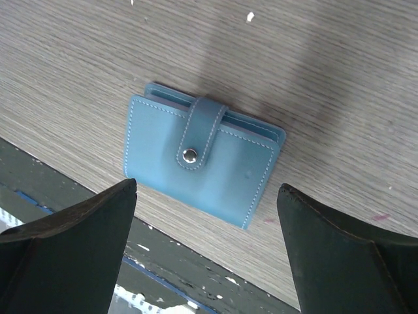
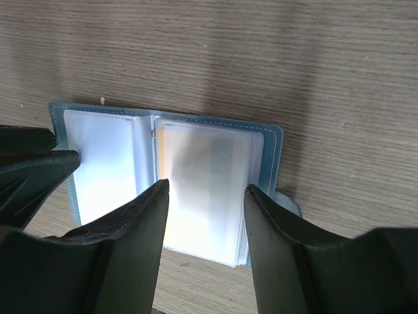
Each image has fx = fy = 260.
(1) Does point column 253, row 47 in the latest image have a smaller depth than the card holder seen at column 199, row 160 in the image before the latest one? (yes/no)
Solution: yes
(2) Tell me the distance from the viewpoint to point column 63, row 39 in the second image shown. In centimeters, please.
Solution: 16.6 cm
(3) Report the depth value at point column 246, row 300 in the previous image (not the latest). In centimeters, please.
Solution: 23.7 cm
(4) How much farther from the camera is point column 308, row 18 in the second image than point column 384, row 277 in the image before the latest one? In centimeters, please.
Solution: 6.0 cm
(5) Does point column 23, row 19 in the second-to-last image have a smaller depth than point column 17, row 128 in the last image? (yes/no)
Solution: no
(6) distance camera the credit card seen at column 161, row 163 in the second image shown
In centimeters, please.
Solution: 16.2 cm
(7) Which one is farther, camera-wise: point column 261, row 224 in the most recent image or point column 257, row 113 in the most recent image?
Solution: point column 257, row 113 in the most recent image
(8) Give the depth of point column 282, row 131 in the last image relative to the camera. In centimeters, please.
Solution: 14.1 cm
